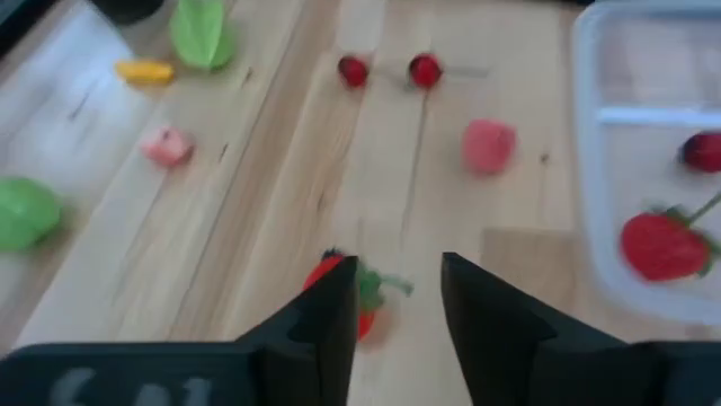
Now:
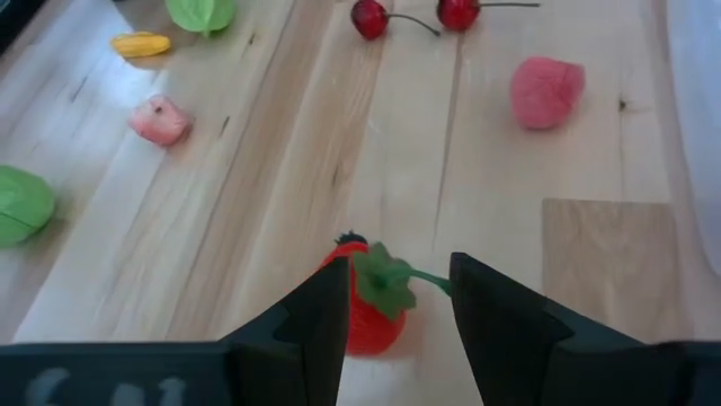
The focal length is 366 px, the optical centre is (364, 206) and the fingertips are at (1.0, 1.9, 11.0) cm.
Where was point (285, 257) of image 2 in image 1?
[277, 268]
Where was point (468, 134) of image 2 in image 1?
[428, 174]
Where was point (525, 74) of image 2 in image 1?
[473, 132]
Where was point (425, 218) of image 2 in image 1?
[393, 237]
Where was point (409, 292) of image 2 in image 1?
[379, 296]
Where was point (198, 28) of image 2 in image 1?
[201, 63]
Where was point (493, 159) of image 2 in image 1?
[447, 195]
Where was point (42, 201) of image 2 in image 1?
[51, 211]
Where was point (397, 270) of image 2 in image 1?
[371, 278]
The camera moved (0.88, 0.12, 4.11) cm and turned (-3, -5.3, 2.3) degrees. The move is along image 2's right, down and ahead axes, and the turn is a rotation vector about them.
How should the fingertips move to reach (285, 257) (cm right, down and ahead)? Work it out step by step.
Same point in image 1: (277, 268)
Lens distortion: small
Corrected for the turn = (277, 268) rotated by (3, 5.3, -2.3) degrees = (315, 250)
Shift in x = 315 - 285 = 30 px
Pixels from centre = 315 - 364 = -49 px
Depth = (focal length · move right - pixels from centre · move ahead) / shift = (366 · 0.88 - (-49) · 4.11) / 30 = (322.08 - (-201.39)) / 30 = 523.47 / 30 = 17.4 cm
Right of the camera = (x - centre x) · depth / focal length = (285 - 364) · 17.4 / 366 = -3.8 cm
Down from the camera = (y - centre y) · depth / focal length = (257 - 206) · 17.4 / 366 = 2.4 cm
Offset = (right, down, depth) - fingertips = (-3.8, 2.4, 17.4) - (1.0, 1.9, 11.0) = (-4.8, 0.5, 6.4) cm
If I closed now, would that point be between the fingertips? no
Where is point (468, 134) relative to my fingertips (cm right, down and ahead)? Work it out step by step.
Same point in image 1: (428, 174)
Lens distortion: small
Corrected for the turn = (428, 174) rotated by (3, 5.3, -2.3) degrees = (462, 150)
Shift in y = 150 - 134 = 16 px
Pixels from centre = 150 - 206 = -56 px
Depth = (focal length · move down - pixels from centre · move ahead) / shift = (366 · 0.12 - (-56) · 4.11) / 16 = (43.92 - (-230.16)) / 16 = 274.08 / 16 = 17.1 cm
Right of the camera = (x - centre x) · depth / focal length = (468 - 364) · 17.1 / 366 = 4.9 cm
Down from the camera = (y - centre y) · depth / focal length = (134 - 206) · 17.1 / 366 = -3.4 cm
Offset = (right, down, depth) - fingertips = (4.9, -3.4, 17.1) - (1.0, 1.9, 11.0) = (3.9, -5.3, 6.1) cm
If I closed now, would that point be between the fingertips? no
